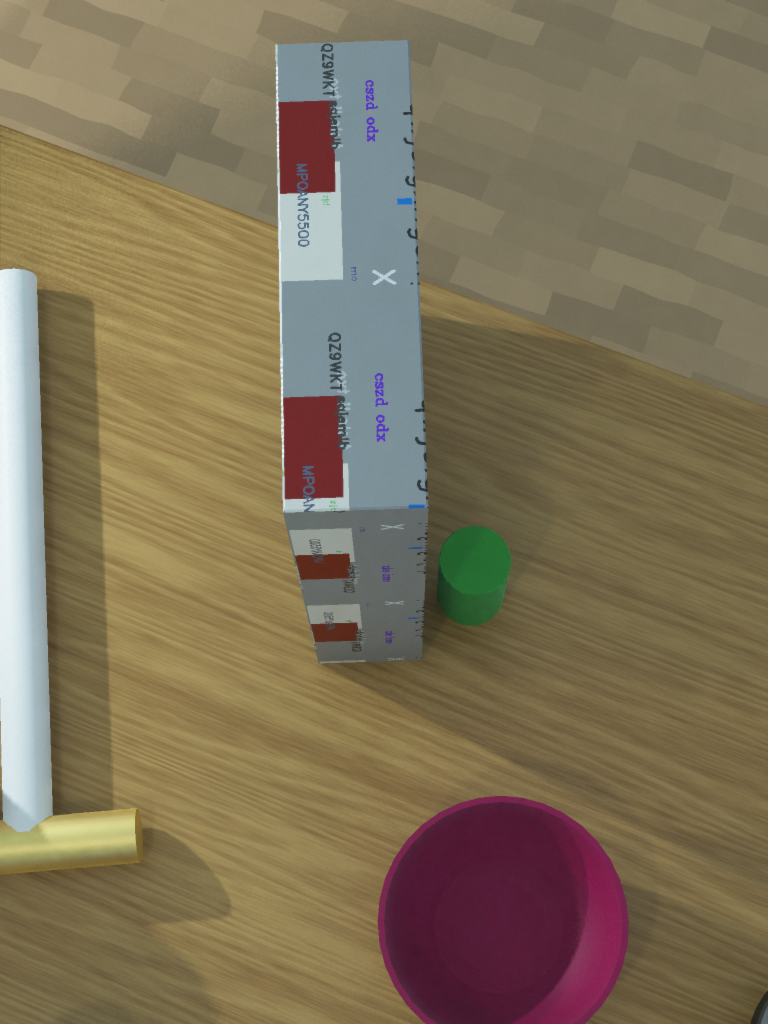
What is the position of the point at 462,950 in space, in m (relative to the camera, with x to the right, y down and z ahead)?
(0.039, 0.216, 0.868)

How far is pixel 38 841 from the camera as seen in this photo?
0.86 meters

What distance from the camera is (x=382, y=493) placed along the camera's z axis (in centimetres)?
64.9

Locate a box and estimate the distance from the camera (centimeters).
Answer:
(352, 347), 66.6 centimeters

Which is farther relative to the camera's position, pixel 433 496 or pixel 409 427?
pixel 433 496

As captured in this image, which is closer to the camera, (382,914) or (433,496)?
(382,914)

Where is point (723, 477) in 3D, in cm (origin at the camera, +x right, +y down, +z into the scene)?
(18.1, -1.8, 94.0)

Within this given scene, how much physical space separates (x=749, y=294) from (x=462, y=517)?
2.724ft

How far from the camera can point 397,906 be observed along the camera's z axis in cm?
85.3

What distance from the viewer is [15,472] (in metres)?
0.92

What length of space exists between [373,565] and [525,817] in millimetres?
199

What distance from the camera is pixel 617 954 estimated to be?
2.717ft

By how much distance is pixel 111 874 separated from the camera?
88.5 cm

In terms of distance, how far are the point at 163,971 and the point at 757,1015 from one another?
0.950ft

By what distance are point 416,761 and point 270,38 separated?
1.06m

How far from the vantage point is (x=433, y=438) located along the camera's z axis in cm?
94.8

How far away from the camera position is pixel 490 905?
0.87 meters

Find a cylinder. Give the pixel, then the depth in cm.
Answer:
[472,575], 85.7 cm

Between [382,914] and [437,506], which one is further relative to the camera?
[437,506]
